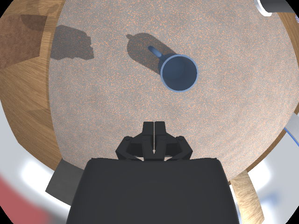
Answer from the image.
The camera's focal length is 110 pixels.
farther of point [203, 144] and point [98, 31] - point [203, 144]
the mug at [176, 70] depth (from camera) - 239 mm
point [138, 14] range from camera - 174 mm
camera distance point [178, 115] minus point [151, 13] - 136 mm
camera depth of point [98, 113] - 312 mm
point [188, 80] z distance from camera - 198 mm
